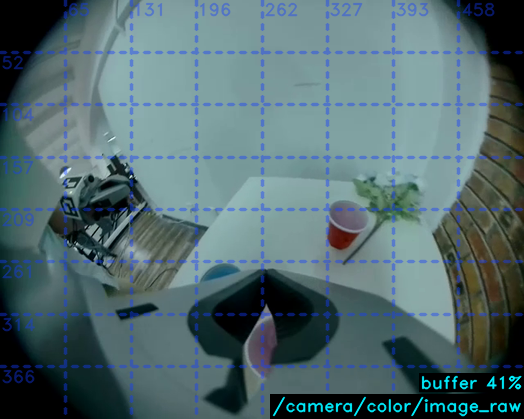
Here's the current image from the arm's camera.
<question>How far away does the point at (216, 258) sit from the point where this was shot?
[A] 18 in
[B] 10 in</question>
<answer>B</answer>
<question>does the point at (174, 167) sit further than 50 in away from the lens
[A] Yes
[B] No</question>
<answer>B</answer>
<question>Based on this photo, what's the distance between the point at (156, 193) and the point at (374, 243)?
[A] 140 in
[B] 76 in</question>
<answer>B</answer>
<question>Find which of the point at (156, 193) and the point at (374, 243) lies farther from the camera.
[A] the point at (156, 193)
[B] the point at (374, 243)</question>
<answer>A</answer>
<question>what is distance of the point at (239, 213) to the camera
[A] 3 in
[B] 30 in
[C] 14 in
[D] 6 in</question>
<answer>C</answer>
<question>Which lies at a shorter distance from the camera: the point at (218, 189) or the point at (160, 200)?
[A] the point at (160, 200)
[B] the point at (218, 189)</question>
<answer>B</answer>
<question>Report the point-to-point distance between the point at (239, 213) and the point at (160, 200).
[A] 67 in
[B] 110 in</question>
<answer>A</answer>
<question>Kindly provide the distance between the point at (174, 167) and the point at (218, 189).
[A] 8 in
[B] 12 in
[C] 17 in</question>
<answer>C</answer>
